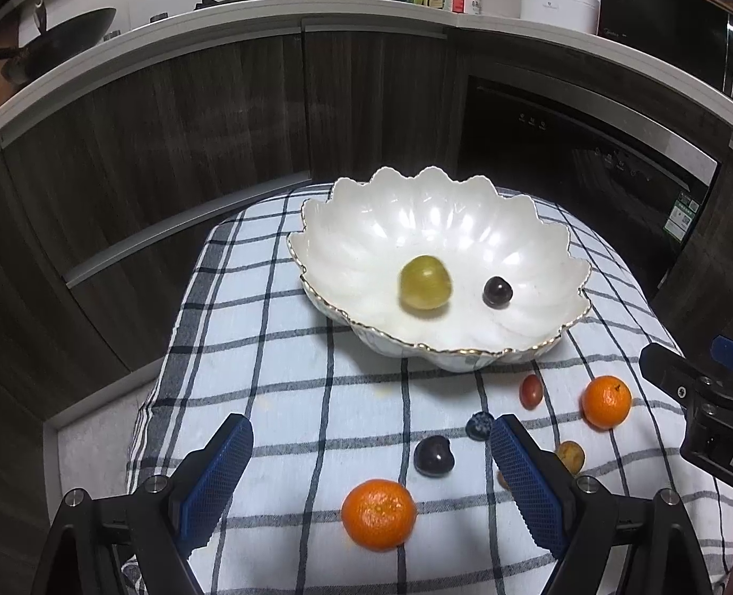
the spot at <385, 263> camera depth = 13.6 in
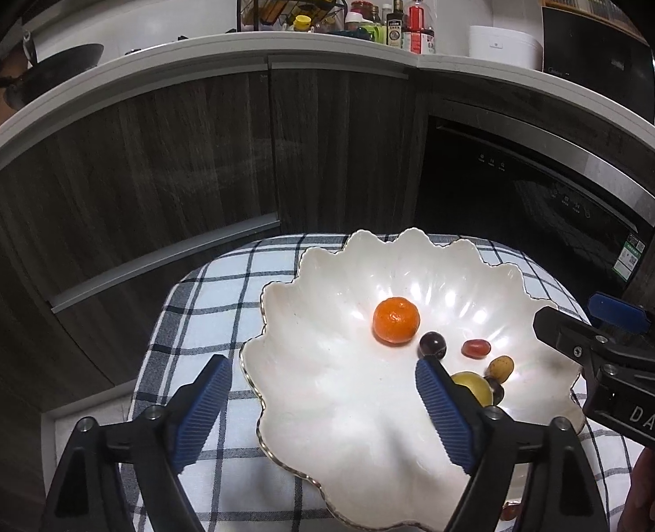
the spot at <486, 295> camera depth = 10.0 in
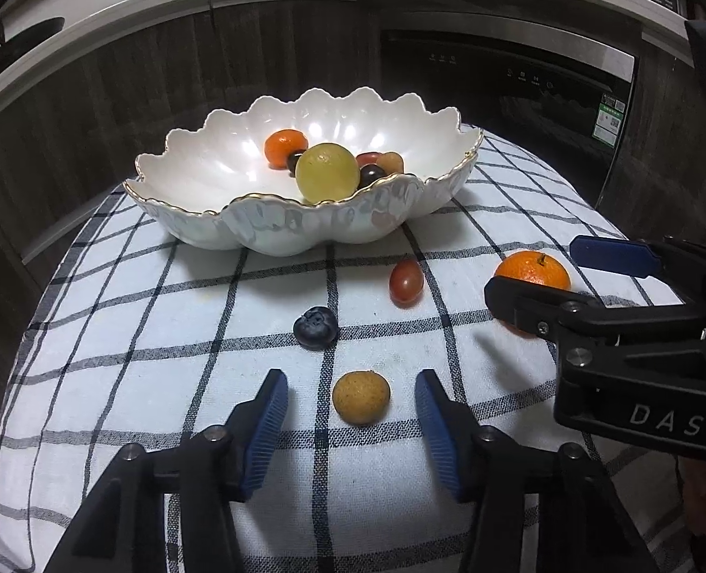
the spot at <149, 441> camera depth = 4.2 in
